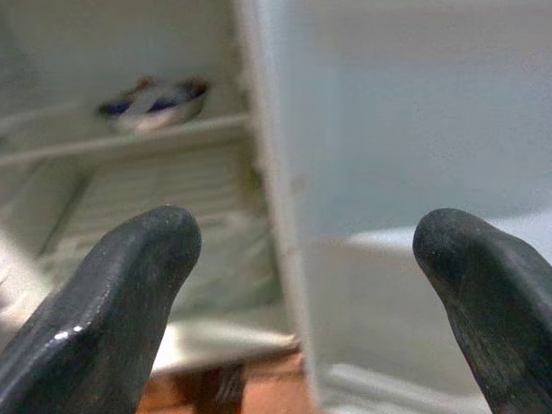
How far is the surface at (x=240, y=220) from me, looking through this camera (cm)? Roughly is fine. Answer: 59 centimeters
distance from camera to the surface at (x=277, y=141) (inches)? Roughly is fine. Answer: 12 inches
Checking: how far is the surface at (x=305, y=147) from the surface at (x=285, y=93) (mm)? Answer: 50 millimeters
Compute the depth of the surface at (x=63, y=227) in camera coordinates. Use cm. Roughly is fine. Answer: 63 centimeters
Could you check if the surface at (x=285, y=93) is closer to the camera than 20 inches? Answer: Yes
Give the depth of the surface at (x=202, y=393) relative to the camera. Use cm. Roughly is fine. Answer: 86 centimeters
